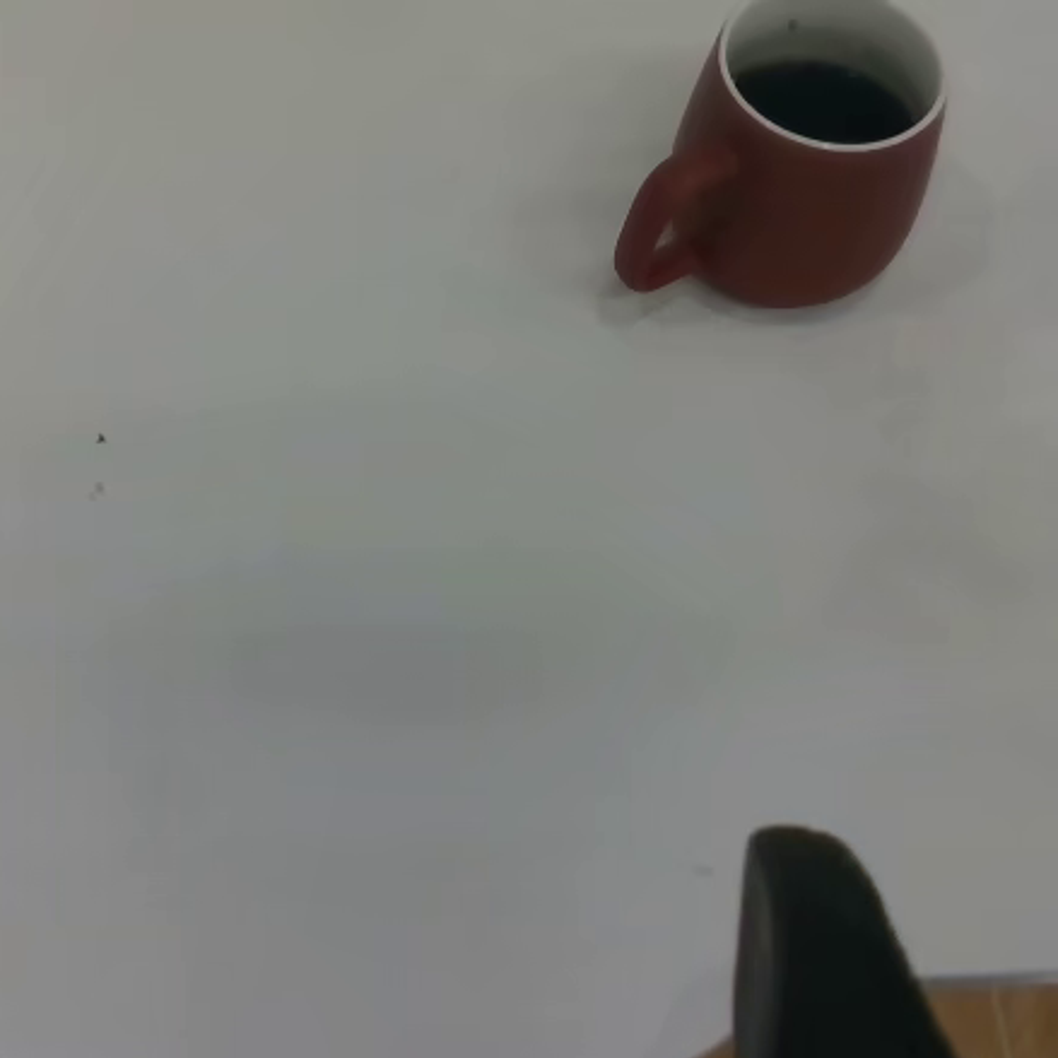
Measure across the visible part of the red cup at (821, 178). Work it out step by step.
Real size ~ 9.2 cm
Edge pixels: (688, 110), (909, 223)
Apparent size = sqrt((909 - 688)**2 + (223 - 110)**2) = 248 px
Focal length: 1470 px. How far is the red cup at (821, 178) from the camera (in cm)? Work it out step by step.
Distance from the camera = focal length * real size / apparent size = 1470 * 9.2 / 248 = 54.5 cm
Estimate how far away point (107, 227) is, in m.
0.599
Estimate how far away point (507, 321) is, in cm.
58.0
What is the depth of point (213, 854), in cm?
48.7
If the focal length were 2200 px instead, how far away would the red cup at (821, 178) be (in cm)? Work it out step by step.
Distance from the camera = focal length * real size / apparent size = 2200 * 9.2 / 248 = 81.6 cm
